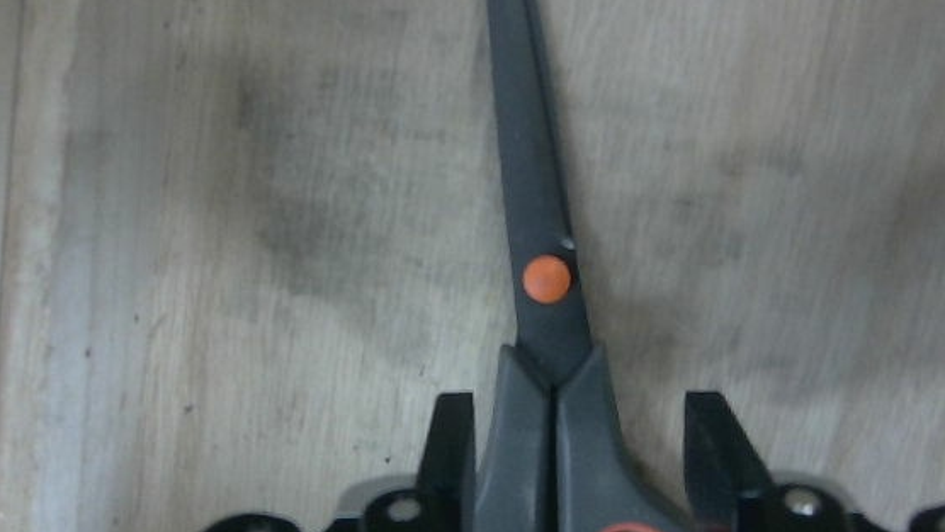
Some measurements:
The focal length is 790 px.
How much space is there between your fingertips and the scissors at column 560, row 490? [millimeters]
5 millimeters
